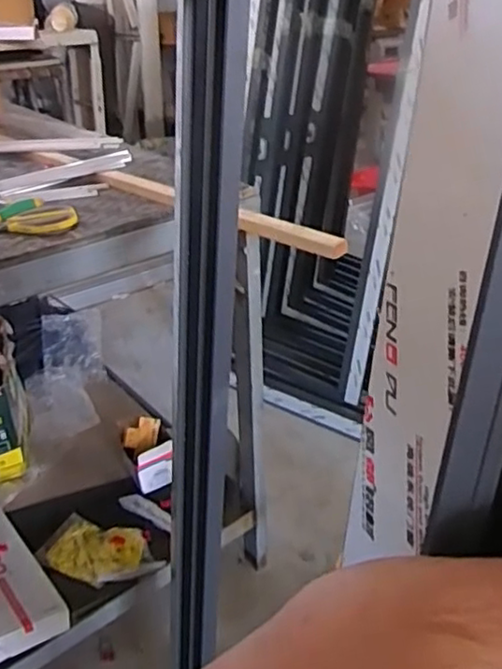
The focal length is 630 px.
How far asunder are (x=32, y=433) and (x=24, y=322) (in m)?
0.498

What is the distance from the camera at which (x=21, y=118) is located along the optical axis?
1.409 m

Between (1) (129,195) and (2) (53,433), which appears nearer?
(1) (129,195)

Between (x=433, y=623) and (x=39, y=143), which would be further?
(x=39, y=143)

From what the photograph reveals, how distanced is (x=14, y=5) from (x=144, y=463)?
3.772ft

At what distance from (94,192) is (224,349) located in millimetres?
417

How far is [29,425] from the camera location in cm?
157.4

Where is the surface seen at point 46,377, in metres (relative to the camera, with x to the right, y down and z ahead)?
(-0.546, 0.109, 1.697)

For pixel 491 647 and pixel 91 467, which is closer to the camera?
pixel 491 647

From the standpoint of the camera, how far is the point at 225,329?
2.267 feet

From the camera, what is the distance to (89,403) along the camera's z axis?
5.473ft

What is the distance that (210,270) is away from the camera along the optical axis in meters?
0.669

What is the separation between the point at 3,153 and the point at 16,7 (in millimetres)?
549

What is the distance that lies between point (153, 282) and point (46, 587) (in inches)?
65.54

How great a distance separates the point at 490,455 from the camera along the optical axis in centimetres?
14.0

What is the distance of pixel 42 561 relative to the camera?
4.054 ft

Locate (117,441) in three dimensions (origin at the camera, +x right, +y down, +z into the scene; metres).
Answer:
(-0.307, 0.239, 1.477)

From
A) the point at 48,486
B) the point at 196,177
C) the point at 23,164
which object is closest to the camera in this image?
the point at 196,177

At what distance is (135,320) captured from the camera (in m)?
2.328

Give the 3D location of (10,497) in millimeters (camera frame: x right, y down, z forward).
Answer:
(-515, 343, 1392)

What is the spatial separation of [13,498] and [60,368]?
42.0 centimetres

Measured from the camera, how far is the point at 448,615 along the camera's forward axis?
12.9 cm

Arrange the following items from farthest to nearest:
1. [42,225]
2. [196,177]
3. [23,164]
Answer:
[23,164] > [42,225] > [196,177]
